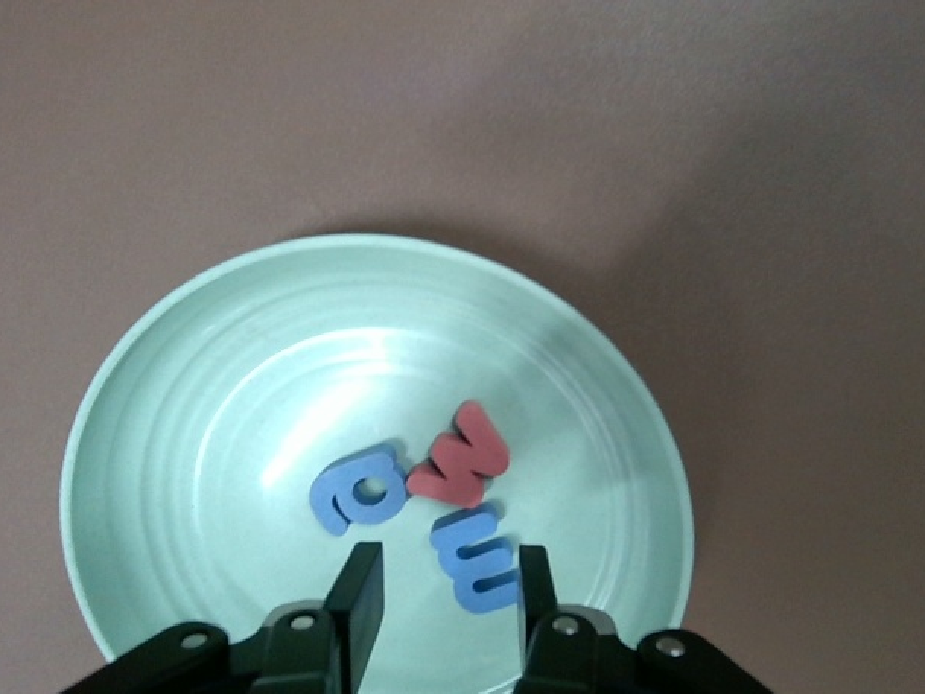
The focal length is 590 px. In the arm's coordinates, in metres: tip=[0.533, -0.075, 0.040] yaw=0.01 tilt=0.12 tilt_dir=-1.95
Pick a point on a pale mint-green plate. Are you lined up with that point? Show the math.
Pale mint-green plate: pixel (311, 350)
Where the gripper would land: (461, 534)
Gap right in the picture ≈ -0.048 m
Gap up in the picture ≈ 0.063 m
Picture right, in the arm's axes = (cos(yaw), sin(yaw)) = (cos(0.01), sin(0.01)) = (1.000, 0.010)
Picture up, in the arm's axes = (-sin(yaw), cos(yaw)) = (-0.010, 1.000)
Move = gap right · picture right + gap up · picture up = -0.048 · (1.000, 0.010) + 0.063 · (-0.010, 1.000) = (-0.049, 0.063) m
New position = tip + move = (0.533, -0.075) + (-0.049, 0.063) = (0.484, -0.012) m
Length of the move = √((-0.049)² + 0.063²) = 0.080 m
Lined up (within 0.02 m)? 0.080 ≥ 0.02, so no
